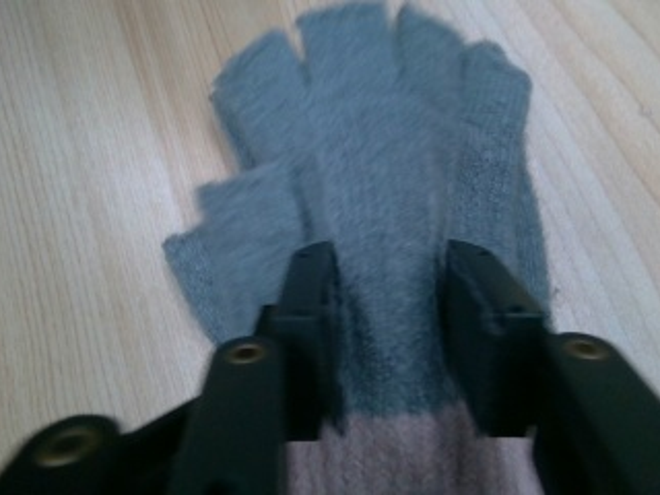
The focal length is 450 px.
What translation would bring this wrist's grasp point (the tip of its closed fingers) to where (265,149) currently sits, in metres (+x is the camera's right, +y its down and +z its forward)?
(-0.030, -0.031, 0.000)

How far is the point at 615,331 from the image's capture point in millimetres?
128

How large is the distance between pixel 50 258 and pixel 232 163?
6.3 cm

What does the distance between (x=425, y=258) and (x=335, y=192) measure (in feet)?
0.078

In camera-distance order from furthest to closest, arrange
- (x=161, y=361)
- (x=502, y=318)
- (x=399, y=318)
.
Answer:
(x=161, y=361) → (x=399, y=318) → (x=502, y=318)

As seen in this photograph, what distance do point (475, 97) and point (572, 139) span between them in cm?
4.4

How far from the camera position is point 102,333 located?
0.137 meters

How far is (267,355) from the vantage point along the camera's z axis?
0.220 ft

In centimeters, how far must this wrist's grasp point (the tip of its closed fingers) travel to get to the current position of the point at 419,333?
2.3

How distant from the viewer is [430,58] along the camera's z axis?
10.0cm

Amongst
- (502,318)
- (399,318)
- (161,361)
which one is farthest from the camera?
(161,361)

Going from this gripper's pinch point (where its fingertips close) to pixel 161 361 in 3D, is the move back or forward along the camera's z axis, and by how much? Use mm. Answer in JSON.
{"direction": "forward", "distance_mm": 23}

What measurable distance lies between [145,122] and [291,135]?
0.216 ft

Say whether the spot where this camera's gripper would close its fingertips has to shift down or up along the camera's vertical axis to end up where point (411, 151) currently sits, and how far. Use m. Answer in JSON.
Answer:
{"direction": "up", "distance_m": 0.027}

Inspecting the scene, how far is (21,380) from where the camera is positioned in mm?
137

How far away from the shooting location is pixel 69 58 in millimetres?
154

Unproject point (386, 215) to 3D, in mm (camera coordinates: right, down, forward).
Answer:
(12, -7, 93)

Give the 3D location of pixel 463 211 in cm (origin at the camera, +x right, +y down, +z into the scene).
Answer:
(3.2, -0.9, 10.8)

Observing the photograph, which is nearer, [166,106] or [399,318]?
[399,318]

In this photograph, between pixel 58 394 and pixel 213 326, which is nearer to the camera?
pixel 213 326

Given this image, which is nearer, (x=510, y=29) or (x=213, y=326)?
(x=213, y=326)

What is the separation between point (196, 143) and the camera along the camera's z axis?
0.146m

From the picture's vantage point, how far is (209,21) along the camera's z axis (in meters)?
0.153

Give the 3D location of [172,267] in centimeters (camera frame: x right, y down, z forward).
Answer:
(-3.9, 0.5, 11.3)

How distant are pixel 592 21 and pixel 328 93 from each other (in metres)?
0.108

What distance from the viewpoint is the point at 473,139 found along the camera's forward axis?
11.4 centimetres
